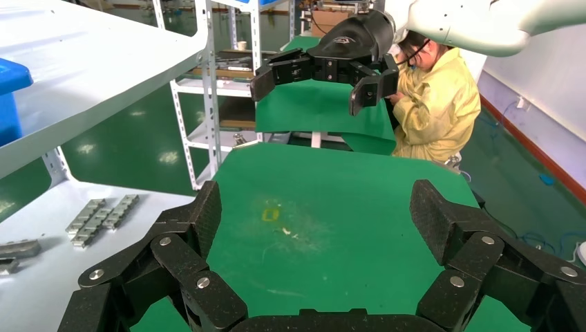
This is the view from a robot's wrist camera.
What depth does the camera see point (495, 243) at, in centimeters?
About 10.2 centimeters
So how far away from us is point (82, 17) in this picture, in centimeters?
About 52.4 centimeters
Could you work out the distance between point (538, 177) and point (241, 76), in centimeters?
About 229.7 centimeters
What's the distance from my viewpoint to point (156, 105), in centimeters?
About 285.2 centimeters
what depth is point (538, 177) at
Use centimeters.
About 225.4 centimeters
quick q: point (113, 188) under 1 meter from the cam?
Yes
